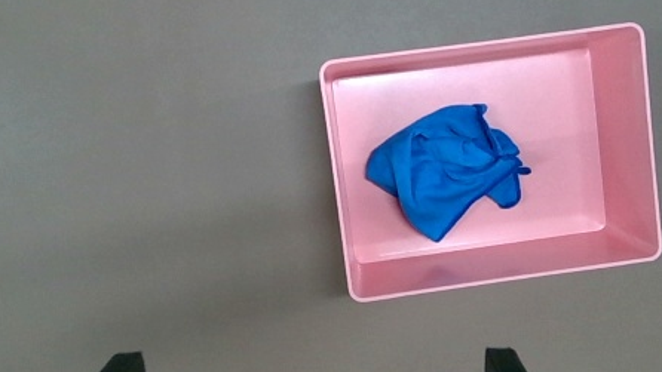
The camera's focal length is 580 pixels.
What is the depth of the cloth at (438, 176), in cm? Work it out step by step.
Actual size ≈ 14.4 cm
Opposite edges: (397, 199), (510, 139)
Size in pixels = √((510 − 397)² + (199 − 139)²) = 128 px
Depth = focal length × actual size ÷ size in pixels = 580 × 14.4 ÷ 128 = 65.2 cm
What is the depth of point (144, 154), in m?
0.656
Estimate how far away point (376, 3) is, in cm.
64.9
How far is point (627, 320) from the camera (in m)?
0.690
